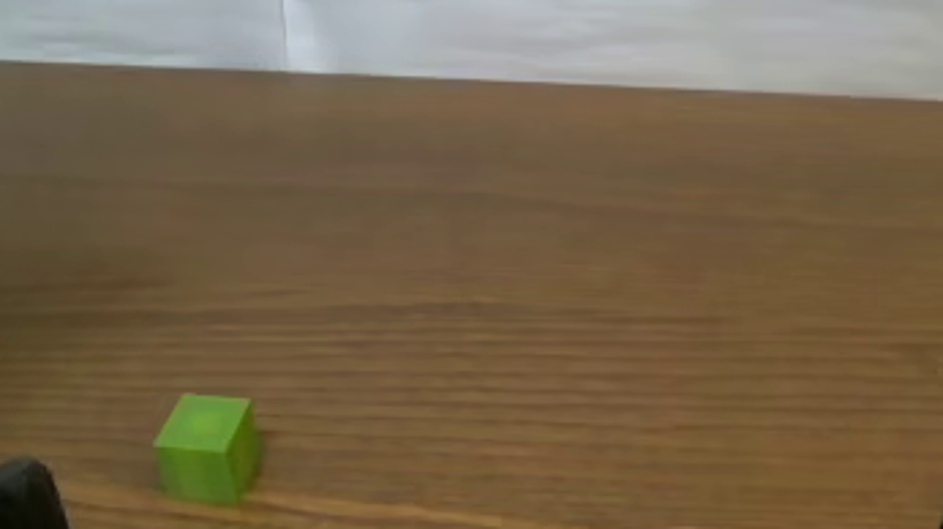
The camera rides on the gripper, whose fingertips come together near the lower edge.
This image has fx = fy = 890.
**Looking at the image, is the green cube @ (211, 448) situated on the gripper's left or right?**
left

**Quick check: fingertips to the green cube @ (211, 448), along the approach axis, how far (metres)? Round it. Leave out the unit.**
0.14

